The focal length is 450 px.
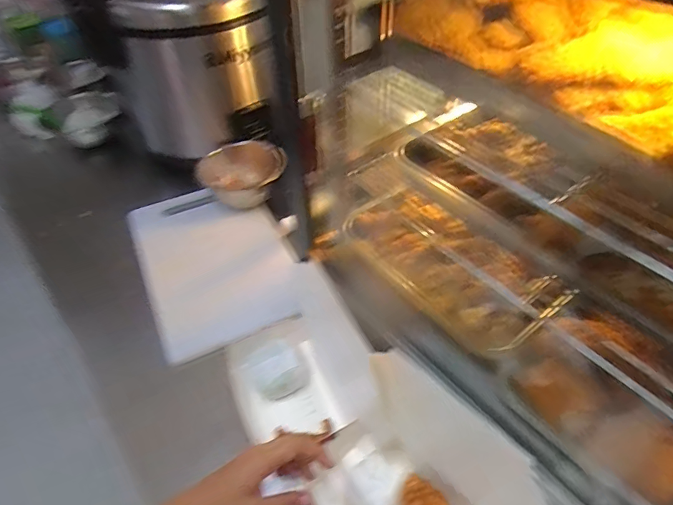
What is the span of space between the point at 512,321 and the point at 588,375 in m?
0.093

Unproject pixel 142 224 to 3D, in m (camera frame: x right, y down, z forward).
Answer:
(-0.424, -0.061, 0.973)

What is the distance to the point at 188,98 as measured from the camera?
3.752 ft

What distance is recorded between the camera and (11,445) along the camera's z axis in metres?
1.794

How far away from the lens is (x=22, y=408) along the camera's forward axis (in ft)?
5.945

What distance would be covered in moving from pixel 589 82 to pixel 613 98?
0.024 meters

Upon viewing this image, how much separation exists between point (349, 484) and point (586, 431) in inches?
10.50

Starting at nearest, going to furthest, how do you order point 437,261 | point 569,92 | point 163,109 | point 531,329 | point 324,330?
point 569,92 < point 531,329 < point 437,261 < point 324,330 < point 163,109

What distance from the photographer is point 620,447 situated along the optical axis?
42.9cm

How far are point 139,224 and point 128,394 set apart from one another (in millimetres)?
1067

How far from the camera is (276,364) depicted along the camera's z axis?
0.632m

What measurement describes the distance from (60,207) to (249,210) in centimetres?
95.2

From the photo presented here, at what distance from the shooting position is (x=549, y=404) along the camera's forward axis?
1.535 ft

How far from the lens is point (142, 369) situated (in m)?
1.710

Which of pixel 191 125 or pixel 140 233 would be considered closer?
pixel 140 233

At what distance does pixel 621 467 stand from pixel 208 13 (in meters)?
0.909

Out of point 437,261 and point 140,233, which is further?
point 140,233

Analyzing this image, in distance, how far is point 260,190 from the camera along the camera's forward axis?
2.961 ft

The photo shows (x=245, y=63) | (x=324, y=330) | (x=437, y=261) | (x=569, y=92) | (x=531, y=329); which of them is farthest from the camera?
(x=245, y=63)

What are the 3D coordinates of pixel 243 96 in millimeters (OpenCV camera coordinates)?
(-216, -363, 1038)

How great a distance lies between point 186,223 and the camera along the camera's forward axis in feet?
3.254

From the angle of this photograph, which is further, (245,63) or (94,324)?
(94,324)

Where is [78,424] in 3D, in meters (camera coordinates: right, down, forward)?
(-1.030, 0.686, 1.782)
